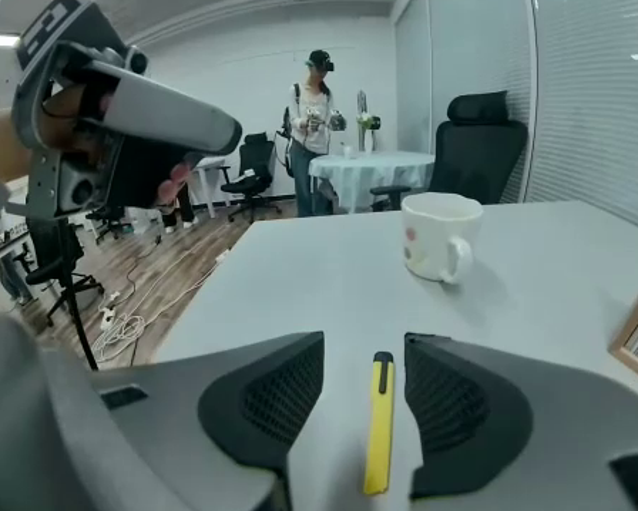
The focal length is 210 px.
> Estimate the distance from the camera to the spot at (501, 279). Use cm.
21.7 cm.
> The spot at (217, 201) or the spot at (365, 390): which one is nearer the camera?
The spot at (365, 390).
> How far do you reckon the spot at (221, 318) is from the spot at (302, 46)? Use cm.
342.6 cm.
